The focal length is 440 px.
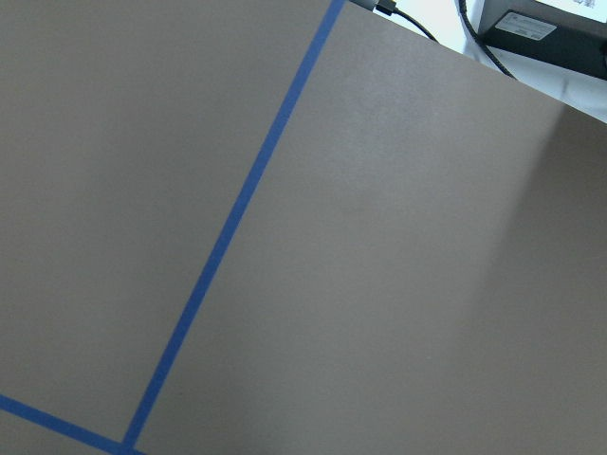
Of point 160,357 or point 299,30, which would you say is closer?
point 160,357

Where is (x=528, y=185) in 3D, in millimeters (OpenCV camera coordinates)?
(190, -35, 372)

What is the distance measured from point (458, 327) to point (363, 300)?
3.24 inches

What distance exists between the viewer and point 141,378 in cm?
33.8

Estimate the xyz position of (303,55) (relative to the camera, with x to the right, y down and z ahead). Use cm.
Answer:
(-0.1, -14.1, 36.1)

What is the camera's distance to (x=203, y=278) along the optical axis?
0.35m

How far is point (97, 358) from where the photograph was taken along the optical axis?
0.34 m

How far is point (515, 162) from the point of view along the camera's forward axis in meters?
0.37

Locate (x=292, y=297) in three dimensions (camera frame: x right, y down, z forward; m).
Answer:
(-0.010, 0.057, 0.351)

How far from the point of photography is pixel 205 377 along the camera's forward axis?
0.34 m

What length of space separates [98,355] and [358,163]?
25.5cm

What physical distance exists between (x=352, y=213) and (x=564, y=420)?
24.8 cm

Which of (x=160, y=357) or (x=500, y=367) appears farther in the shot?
(x=500, y=367)

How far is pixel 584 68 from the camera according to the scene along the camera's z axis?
18.90 inches

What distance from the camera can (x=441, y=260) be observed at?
363 millimetres

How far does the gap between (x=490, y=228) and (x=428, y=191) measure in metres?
0.06

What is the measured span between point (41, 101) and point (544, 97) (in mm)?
415

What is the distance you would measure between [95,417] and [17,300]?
108 mm

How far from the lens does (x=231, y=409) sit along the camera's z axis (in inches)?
13.50

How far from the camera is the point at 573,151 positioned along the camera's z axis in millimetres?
377
